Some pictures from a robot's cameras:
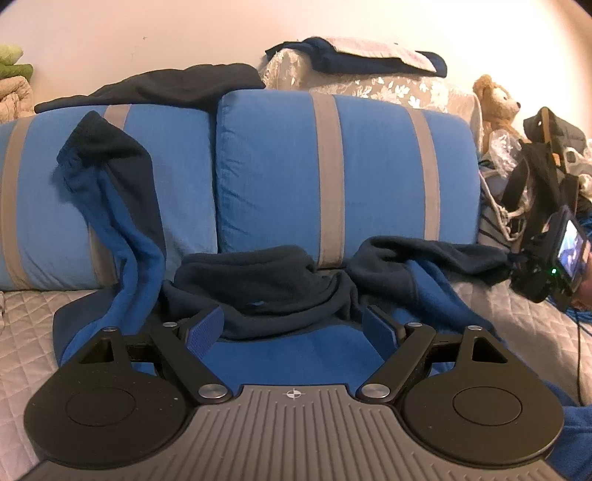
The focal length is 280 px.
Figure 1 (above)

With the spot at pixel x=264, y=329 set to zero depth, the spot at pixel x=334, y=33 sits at 0.344 m.
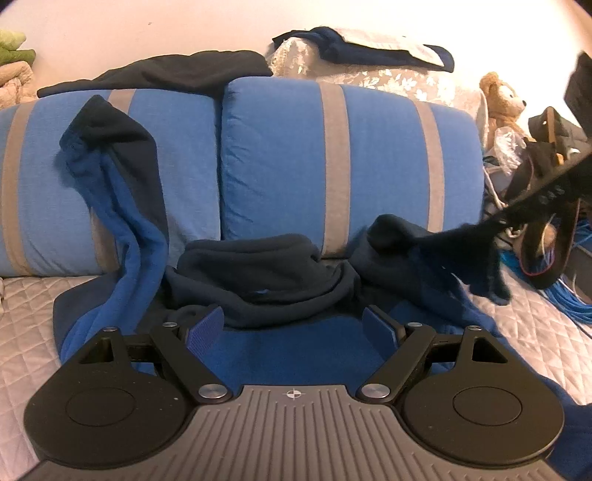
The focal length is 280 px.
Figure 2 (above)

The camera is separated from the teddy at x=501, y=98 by 0.601 m.
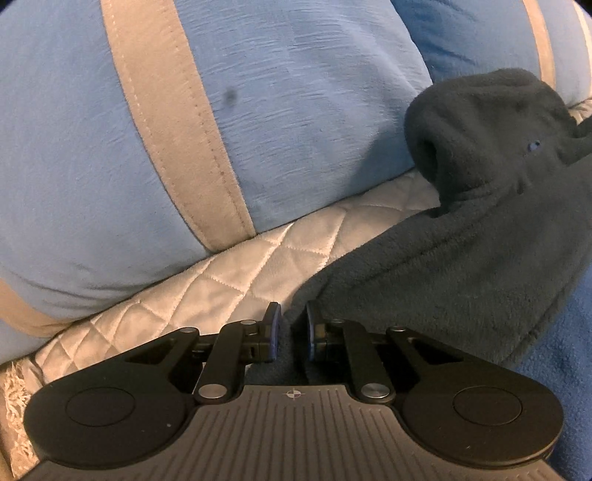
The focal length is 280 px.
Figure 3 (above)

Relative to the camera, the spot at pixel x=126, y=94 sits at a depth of 0.127 m.
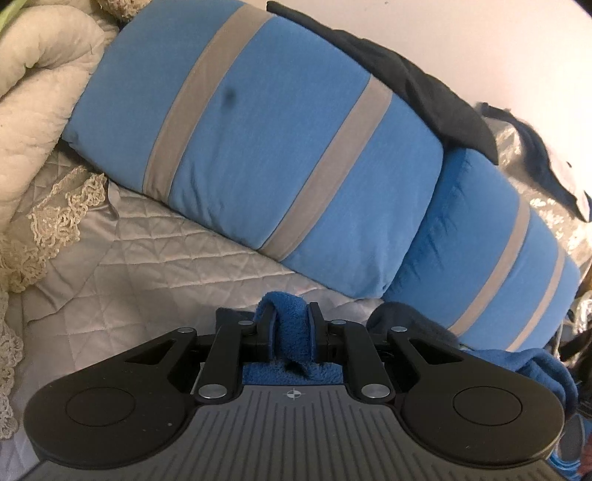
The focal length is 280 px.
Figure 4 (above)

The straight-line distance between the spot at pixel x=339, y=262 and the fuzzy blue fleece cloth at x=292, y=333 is 0.279 m.
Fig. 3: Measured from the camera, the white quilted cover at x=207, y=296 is 0.185 m away.
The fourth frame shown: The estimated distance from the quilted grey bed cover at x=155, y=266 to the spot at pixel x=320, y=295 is 0.234 m.
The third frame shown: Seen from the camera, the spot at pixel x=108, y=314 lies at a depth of 0.193 m.
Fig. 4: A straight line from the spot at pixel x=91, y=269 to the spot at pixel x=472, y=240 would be 0.533 m long.
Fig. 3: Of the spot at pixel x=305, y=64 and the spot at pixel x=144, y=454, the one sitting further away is the spot at pixel x=305, y=64.
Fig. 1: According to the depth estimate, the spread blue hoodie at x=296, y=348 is 0.281 m from the camera.
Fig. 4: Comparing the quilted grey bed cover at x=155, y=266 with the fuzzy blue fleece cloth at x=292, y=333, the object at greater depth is the quilted grey bed cover.
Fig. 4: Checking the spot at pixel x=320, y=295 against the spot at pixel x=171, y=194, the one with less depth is the spot at pixel x=171, y=194.
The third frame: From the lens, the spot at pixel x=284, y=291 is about 0.172 m away.
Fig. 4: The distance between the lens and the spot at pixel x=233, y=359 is 0.073 m.
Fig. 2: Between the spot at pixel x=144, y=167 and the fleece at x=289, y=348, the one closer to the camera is the fleece at x=289, y=348.
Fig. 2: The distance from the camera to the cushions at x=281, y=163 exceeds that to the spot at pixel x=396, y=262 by 0.073 m.
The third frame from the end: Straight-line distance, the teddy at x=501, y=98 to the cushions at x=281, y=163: 0.794 m.
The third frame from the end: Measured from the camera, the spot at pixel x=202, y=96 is 0.425 m away.
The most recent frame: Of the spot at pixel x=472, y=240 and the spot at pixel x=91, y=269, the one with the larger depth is the spot at pixel x=472, y=240.
